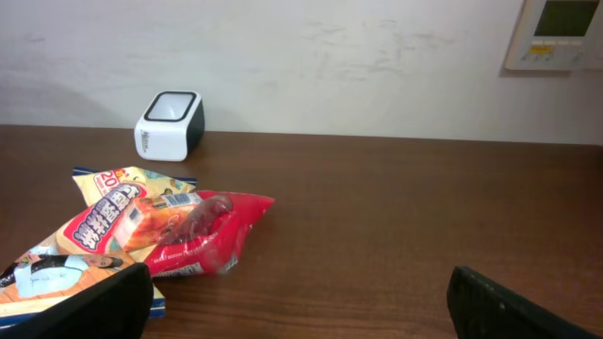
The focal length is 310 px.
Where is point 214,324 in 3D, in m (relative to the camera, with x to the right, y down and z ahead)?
(-0.073, 0.136, 0.264)

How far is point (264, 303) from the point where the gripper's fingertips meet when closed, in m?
0.211

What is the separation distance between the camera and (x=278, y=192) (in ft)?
1.456

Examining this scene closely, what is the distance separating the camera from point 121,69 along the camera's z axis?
595 millimetres

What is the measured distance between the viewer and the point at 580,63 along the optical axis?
20.35 inches

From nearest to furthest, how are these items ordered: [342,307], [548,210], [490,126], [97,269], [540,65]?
[97,269] → [342,307] → [548,210] → [540,65] → [490,126]

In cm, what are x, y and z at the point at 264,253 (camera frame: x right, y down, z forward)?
(-3.8, 9.4, 33.8)

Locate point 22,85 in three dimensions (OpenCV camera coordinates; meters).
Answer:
(-0.574, -0.172, 0.628)

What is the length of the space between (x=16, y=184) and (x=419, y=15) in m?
0.691

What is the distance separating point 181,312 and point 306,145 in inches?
14.81

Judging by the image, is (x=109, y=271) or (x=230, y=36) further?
(x=230, y=36)

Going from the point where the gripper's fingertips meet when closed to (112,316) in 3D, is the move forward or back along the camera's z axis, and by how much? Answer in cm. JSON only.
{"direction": "back", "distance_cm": 1.9}

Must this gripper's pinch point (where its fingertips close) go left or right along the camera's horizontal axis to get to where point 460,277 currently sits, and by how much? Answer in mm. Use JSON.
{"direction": "right", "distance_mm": 48}

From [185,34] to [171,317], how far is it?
0.482m

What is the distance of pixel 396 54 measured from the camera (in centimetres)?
54.3

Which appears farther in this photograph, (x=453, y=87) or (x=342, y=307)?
(x=453, y=87)

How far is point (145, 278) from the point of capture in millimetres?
91

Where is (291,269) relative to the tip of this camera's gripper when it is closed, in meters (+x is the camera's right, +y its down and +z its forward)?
(-0.007, 0.071, 0.224)

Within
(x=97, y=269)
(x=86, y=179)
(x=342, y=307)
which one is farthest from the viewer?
(x=86, y=179)

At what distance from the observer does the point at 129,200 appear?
31.2cm

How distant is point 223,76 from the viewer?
0.588 metres

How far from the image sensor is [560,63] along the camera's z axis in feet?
1.703

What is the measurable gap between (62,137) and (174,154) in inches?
11.18

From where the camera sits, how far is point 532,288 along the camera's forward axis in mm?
300

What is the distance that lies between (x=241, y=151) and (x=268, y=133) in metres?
0.097

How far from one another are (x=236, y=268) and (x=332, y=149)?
0.318 meters
